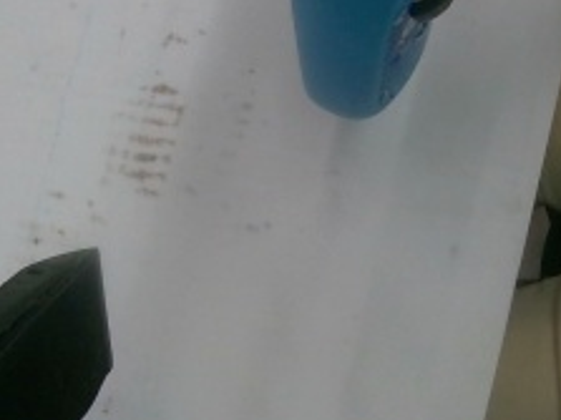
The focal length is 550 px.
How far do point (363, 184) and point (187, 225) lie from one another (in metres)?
0.110

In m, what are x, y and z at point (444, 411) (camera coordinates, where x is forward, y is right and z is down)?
(0.311, 0.096, 0.118)

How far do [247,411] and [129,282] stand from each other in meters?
0.106

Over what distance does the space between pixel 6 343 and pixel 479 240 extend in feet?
0.973

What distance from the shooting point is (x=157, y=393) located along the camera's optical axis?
32.6 cm

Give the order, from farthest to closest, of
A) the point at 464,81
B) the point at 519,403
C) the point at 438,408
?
1. the point at 519,403
2. the point at 464,81
3. the point at 438,408

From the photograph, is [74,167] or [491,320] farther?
[74,167]

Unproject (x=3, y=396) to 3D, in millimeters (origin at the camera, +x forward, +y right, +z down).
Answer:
(66, -34, 23)

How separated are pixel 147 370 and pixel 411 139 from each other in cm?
21.4

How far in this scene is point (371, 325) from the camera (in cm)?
32.1

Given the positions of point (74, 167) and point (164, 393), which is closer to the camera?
point (164, 393)

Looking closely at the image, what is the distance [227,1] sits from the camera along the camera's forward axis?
13.87 inches

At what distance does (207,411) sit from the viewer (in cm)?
32.3

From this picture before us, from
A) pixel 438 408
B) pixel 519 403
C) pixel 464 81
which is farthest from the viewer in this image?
pixel 519 403

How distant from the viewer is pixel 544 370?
1.374ft

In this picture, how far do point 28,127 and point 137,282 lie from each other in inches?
4.86

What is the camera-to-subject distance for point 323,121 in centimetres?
33.9

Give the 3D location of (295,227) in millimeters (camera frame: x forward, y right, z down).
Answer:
(332, 9, 11)

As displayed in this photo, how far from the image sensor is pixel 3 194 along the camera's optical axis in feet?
1.143

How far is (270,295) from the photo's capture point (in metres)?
0.328

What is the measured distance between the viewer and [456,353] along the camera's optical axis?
0.315 m

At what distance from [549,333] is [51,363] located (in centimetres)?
44.0
